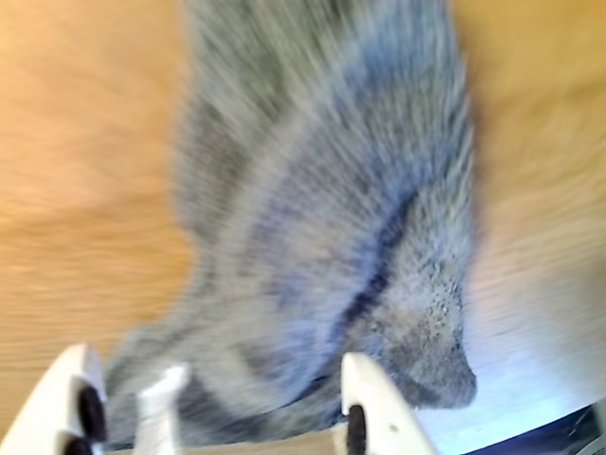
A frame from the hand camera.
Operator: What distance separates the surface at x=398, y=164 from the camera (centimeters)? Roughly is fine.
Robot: 11 centimeters.
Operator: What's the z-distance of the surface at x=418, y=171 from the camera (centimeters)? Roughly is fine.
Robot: 11 centimeters from the camera.
